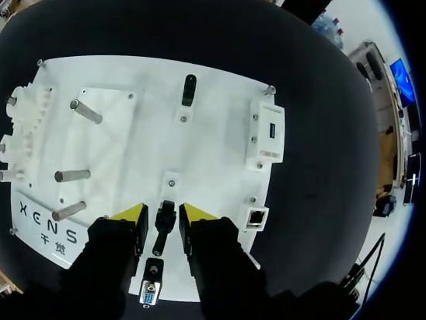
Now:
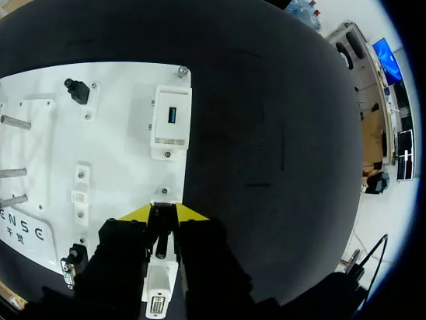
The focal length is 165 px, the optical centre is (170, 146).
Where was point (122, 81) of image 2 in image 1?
[217, 88]
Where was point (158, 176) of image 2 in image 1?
[248, 186]
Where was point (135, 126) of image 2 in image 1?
[232, 136]
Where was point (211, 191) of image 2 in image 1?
[282, 200]
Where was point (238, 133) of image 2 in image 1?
[303, 150]
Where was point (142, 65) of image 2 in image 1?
[234, 76]
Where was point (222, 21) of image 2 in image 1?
[287, 45]
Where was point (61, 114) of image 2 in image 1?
[146, 111]
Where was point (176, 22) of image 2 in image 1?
[253, 39]
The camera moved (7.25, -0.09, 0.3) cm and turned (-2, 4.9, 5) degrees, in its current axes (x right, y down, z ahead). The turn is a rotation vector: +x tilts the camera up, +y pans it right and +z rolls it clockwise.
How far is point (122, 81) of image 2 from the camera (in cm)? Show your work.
Same point in image 1: (217, 88)
Lens distortion: too large to triangulate
Estimated depth ≈ 14.4 cm
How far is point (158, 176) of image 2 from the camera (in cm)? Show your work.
Same point in image 1: (248, 186)
Lens distortion: too large to triangulate
Estimated depth ≈ 13.9 cm
